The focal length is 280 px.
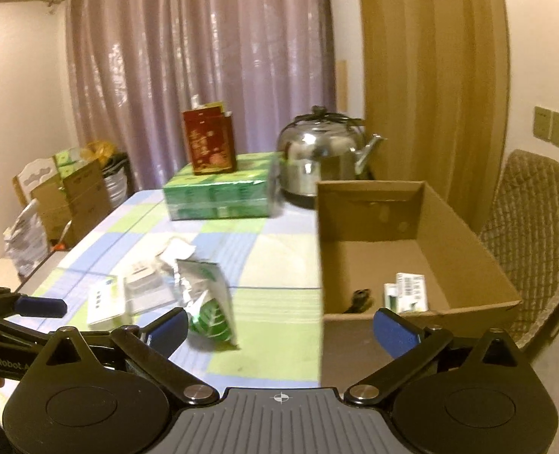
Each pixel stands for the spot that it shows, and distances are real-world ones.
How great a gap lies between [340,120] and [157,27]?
139.7 centimetres

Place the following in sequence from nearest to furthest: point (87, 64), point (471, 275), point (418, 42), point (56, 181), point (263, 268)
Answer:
point (471, 275) → point (263, 268) → point (418, 42) → point (56, 181) → point (87, 64)

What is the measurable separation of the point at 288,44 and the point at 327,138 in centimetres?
103.7

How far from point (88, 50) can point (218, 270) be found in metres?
1.96

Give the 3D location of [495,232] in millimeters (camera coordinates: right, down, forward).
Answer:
(654, 6, 676)

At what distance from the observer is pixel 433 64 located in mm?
617

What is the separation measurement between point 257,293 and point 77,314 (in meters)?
0.34

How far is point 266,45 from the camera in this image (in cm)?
133.6

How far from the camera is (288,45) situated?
132.2cm

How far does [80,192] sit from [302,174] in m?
1.16

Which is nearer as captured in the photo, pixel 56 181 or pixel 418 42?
pixel 418 42

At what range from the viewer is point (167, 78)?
1.39 metres

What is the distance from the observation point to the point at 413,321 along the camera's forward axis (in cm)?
20.9

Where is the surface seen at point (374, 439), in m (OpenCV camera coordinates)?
(0.018, 0.040, 0.040)

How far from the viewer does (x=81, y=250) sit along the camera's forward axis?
0.60 metres

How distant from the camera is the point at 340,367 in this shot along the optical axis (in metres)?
0.25

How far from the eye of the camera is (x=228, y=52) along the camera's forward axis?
136.8 centimetres

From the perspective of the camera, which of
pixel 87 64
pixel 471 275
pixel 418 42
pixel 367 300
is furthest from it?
pixel 87 64

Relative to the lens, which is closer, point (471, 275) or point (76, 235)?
point (471, 275)

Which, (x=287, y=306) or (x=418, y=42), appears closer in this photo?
(x=287, y=306)

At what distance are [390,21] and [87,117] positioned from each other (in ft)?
6.46

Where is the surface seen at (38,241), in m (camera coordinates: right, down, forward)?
(-1.117, 0.045, 0.964)

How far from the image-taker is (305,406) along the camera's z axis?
5.2cm
